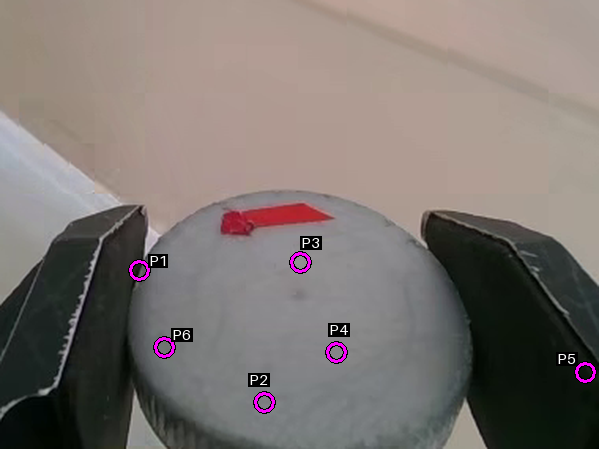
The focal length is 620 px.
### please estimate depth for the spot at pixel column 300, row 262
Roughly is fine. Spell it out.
Nine centimetres

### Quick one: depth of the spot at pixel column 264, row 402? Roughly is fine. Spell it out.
Seven centimetres

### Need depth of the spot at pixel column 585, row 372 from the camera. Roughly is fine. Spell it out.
Six centimetres

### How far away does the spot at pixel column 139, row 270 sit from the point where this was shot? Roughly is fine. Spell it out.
Nine centimetres

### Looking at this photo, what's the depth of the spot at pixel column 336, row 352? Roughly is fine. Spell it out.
Eight centimetres

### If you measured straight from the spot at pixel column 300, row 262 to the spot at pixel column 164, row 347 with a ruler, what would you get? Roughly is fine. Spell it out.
Two centimetres

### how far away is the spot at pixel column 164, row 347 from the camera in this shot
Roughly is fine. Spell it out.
Eight centimetres

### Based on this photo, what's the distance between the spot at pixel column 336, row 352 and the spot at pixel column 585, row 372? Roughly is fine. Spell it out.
Three centimetres

